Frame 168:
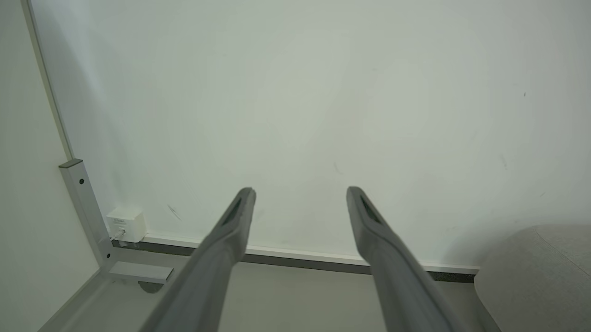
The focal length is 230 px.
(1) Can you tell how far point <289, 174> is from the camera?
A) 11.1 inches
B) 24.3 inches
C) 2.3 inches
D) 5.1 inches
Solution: B
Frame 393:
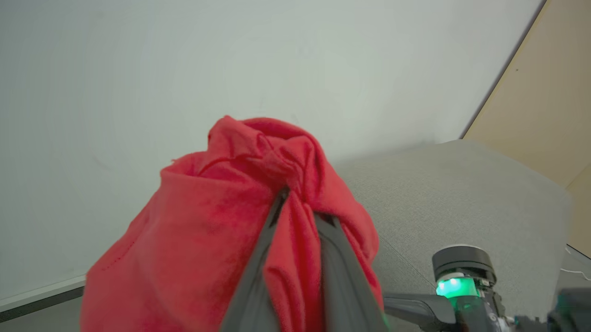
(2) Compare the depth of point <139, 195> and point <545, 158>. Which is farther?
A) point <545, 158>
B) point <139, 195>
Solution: A
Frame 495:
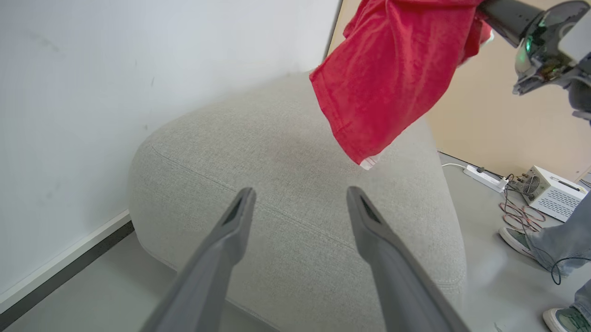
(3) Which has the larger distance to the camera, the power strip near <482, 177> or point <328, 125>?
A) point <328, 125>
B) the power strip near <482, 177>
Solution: B
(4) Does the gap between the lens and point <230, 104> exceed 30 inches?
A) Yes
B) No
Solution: B
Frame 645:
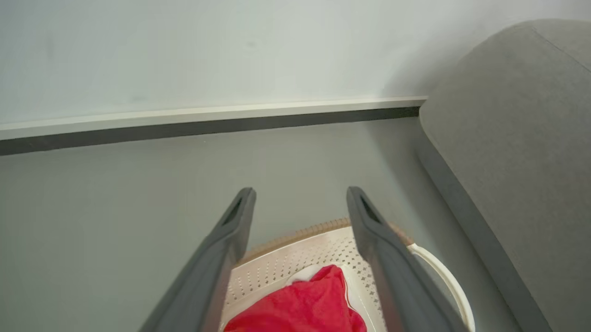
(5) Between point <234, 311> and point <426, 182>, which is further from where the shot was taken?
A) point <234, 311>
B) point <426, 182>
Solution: B
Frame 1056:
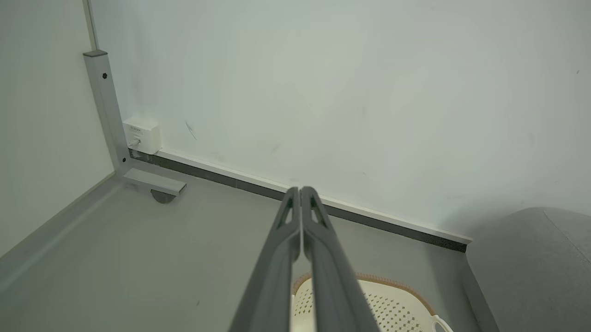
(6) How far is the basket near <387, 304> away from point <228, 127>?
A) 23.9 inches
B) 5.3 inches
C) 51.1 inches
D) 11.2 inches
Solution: A
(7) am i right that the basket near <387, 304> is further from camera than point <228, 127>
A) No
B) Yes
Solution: A
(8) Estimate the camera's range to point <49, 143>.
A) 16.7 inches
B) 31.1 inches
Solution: A
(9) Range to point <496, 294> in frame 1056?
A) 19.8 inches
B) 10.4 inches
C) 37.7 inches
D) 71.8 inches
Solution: A
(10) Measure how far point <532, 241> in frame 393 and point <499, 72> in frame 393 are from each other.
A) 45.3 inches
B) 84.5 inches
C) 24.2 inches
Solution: A
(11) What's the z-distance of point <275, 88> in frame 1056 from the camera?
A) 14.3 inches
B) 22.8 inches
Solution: B
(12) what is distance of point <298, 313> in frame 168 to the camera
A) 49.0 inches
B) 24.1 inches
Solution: B
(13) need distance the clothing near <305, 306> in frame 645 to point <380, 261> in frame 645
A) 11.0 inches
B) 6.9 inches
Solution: A
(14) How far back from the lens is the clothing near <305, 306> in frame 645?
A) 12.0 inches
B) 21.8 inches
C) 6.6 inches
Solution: A
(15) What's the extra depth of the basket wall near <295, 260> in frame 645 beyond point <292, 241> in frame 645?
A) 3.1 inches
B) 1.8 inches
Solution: B
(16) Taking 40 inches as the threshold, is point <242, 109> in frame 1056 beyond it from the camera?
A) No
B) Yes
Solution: A
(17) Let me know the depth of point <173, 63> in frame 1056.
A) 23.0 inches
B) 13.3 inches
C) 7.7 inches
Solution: A
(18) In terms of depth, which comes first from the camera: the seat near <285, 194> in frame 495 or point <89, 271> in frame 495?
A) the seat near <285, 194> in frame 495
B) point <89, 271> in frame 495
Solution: A
